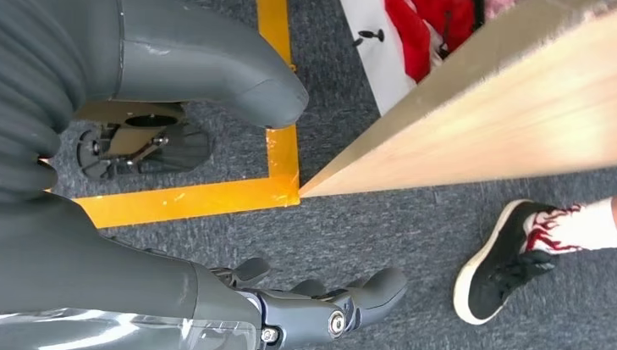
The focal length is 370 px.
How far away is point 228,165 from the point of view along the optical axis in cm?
82.7

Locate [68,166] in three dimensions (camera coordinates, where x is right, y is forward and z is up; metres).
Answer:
(-0.520, 0.783, 0.018)

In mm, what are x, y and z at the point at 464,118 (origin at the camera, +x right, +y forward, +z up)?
(74, 175, 27)

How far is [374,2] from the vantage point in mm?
751

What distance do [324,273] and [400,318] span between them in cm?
20.9

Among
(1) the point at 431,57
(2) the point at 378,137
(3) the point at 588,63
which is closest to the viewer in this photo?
(3) the point at 588,63

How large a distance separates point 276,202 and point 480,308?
51.8 cm

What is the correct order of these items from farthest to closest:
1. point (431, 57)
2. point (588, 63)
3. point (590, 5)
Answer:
point (431, 57) > point (588, 63) > point (590, 5)

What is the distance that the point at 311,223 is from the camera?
83.6 centimetres

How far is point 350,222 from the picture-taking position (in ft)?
2.775

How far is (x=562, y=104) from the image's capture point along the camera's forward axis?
0.164 metres

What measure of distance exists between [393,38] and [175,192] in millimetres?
563

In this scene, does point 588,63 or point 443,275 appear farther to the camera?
point 443,275

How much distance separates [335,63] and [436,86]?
76.5 centimetres

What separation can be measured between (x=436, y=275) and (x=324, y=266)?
10.62 inches

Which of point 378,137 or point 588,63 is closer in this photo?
point 588,63

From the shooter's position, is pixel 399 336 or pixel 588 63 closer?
pixel 588 63

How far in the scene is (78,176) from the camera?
784mm

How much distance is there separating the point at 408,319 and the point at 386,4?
683mm

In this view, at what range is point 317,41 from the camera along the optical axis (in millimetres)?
886

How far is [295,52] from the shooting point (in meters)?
0.877

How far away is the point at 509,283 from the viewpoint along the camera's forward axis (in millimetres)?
770

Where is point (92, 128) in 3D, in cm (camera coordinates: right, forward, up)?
(-46.7, 78.7, 10.0)
